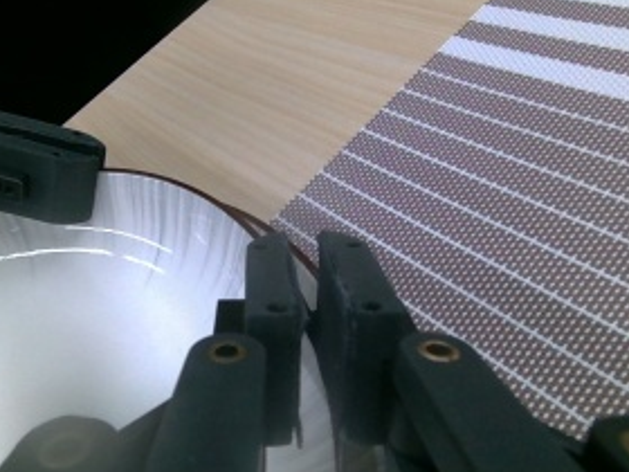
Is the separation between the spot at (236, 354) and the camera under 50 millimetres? no
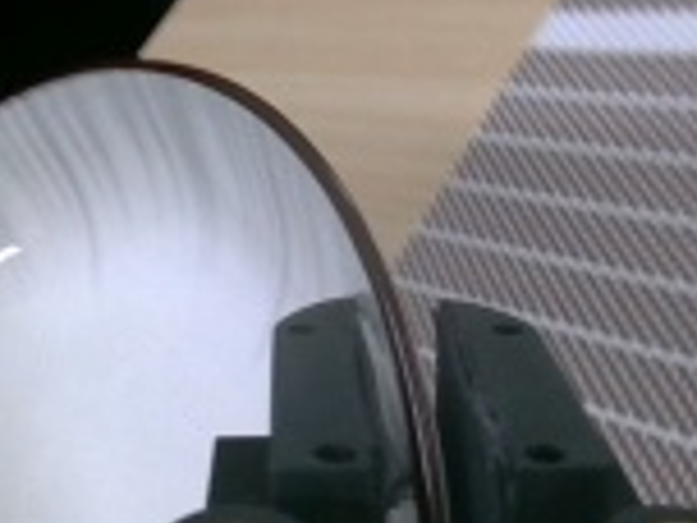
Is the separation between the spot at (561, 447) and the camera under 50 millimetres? no
